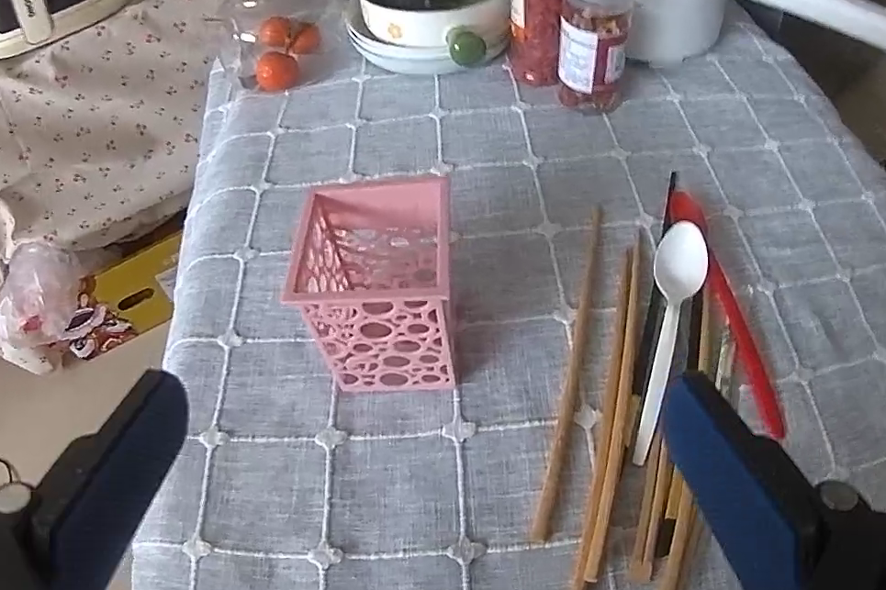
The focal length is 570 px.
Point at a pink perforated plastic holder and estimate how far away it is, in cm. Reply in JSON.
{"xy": [379, 297], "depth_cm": 24.4}
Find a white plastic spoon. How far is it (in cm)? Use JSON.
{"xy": [673, 311], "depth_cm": 30.7}
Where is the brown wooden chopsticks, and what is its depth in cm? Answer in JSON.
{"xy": [572, 366], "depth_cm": 30.7}
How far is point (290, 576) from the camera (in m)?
0.240
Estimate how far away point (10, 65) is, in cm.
50.5
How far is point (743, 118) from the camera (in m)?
0.442
